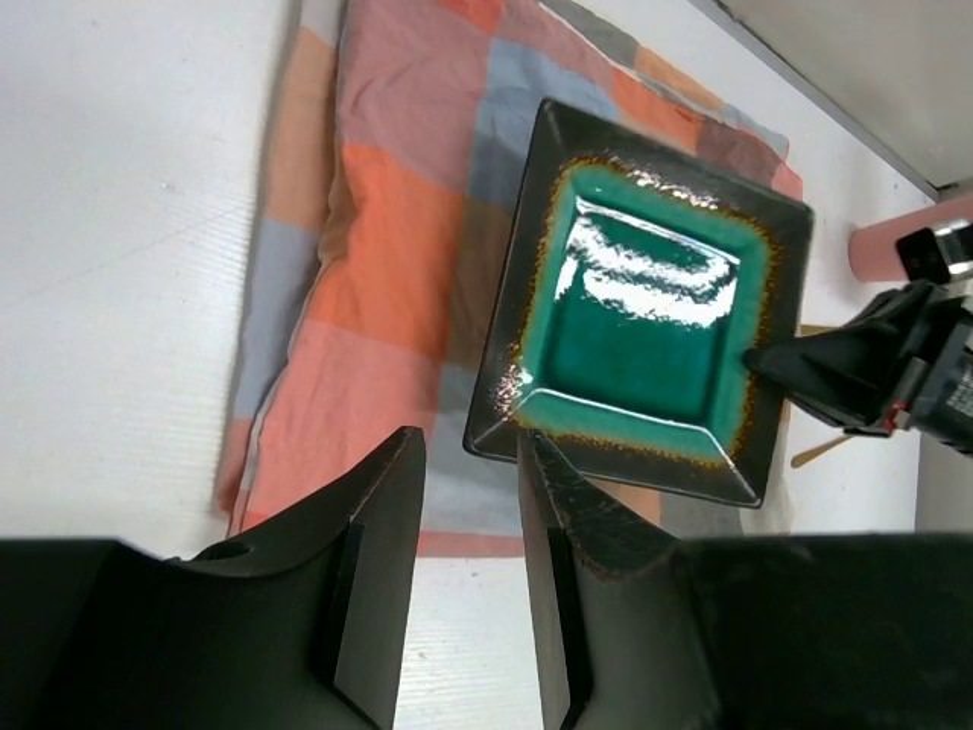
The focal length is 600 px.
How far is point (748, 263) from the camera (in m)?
0.391
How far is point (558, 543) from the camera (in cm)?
7.9
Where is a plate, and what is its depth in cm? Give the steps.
Pixel: (657, 265)
Endpoints: (611, 478), (677, 152)
Size in the image = √((677 − 611)² + (478 − 152)²) = 333 px
Physical size ≈ 20.3 cm
Depth = focal length × physical size ÷ size in the image = 600 × 20.3 ÷ 333 = 36.6 cm
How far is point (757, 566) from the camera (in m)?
0.033
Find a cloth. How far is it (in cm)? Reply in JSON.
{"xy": [403, 137], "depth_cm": 33.7}
